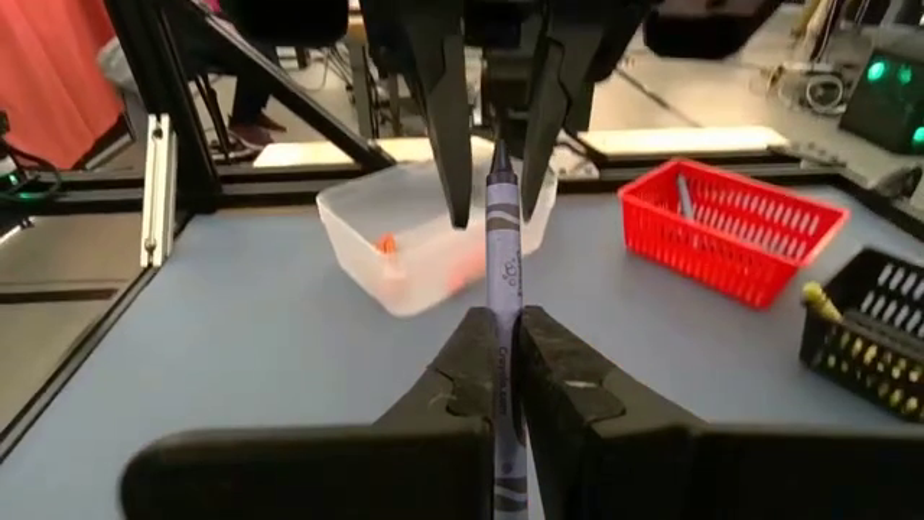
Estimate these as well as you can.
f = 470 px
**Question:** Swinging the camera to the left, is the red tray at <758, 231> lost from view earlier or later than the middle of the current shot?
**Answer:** earlier

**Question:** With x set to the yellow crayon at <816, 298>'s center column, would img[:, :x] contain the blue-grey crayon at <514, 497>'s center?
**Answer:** yes

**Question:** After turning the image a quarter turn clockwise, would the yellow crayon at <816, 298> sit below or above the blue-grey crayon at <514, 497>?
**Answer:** below

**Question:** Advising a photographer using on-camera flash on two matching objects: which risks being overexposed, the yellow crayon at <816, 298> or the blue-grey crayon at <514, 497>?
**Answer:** the blue-grey crayon

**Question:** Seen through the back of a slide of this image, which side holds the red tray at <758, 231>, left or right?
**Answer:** left

